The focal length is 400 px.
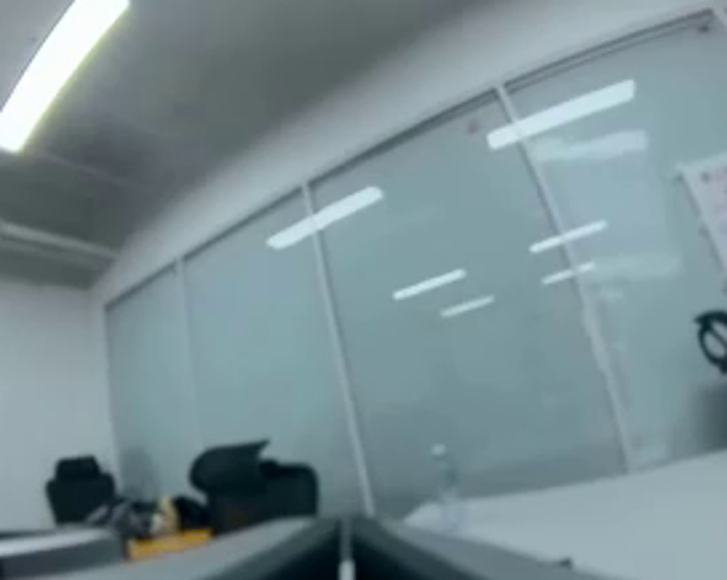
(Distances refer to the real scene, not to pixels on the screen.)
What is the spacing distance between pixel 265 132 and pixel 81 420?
2678 millimetres

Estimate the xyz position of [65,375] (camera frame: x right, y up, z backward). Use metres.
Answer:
(-2.483, -0.673, -2.829)

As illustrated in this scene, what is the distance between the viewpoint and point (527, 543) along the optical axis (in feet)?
2.505

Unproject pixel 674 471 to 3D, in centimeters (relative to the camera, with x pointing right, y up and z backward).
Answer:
(86.5, -47.9, -89.3)

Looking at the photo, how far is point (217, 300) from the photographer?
7.839ft

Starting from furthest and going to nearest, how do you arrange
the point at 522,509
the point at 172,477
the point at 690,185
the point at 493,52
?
the point at 172,477
the point at 493,52
the point at 690,185
the point at 522,509

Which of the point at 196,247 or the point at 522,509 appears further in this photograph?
the point at 196,247

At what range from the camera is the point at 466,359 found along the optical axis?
5.241 feet

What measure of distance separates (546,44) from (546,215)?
0.863m

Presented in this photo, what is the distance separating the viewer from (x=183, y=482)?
230.0 cm

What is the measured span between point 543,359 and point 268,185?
5.827 ft

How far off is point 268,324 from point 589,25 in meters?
2.177

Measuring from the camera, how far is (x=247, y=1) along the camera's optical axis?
229.1 cm

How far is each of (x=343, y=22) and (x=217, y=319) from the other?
2004 millimetres

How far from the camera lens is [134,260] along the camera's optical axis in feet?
9.838

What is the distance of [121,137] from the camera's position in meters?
2.964

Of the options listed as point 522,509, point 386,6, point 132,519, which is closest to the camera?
point 522,509

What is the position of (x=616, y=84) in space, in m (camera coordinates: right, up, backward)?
(1.060, 0.880, -1.481)

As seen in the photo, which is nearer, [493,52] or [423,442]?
[423,442]

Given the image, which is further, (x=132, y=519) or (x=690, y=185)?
(x=132, y=519)

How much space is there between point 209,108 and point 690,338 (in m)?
3.210

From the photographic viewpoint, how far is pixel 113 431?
2809mm

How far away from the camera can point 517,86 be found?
1702 millimetres
